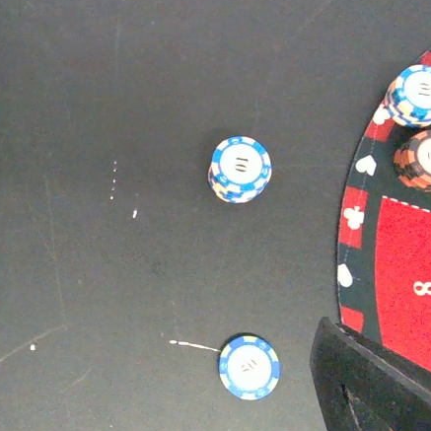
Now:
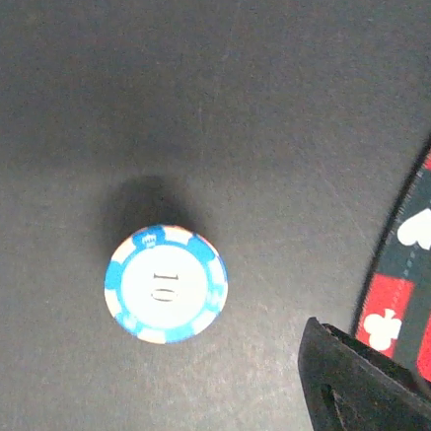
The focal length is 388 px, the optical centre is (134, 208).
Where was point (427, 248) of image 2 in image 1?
[371, 174]
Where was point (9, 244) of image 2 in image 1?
[156, 152]
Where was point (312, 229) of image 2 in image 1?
[312, 160]
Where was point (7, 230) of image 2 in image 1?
[156, 145]
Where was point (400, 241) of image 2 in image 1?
[357, 170]
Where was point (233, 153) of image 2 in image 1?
[271, 120]
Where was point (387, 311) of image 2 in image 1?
[355, 207]
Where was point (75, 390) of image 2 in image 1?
[179, 238]
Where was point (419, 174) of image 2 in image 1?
[363, 138]
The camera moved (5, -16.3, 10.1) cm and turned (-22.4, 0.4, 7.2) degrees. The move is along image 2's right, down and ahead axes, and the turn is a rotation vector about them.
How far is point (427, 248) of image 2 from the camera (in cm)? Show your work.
Same point in image 1: (371, 174)
Lens distortion: too large to triangulate
Depth ≈ 14.2 cm
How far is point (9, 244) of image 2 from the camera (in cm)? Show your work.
Same point in image 1: (156, 152)
Lens distortion: small
With the camera's turn undone = (156, 152) rotated by (22.4, -0.4, -7.2) degrees = (137, -24)
Shift in y = -24 - 244 = -268 px
Pixels from centre = -24 - 208 = -232 px
Depth = (focal length × move down - pixels from centre × move ahead) / shift = (388 × (-16.3) - (-232) × 10.1) / (-268) = (-6324.4 - (-2343.2)) / (-268) = -3981.2 / (-268) = 14.9 cm
